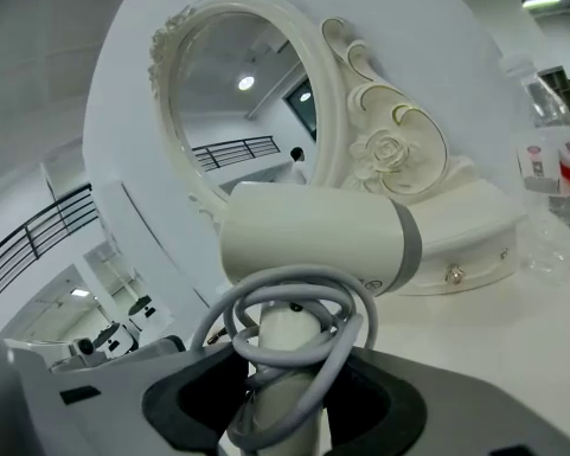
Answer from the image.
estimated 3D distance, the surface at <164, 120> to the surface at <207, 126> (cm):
497.6
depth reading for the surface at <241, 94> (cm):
467.6
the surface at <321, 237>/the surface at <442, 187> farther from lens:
surface at <442, 187>
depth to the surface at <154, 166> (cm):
74.7
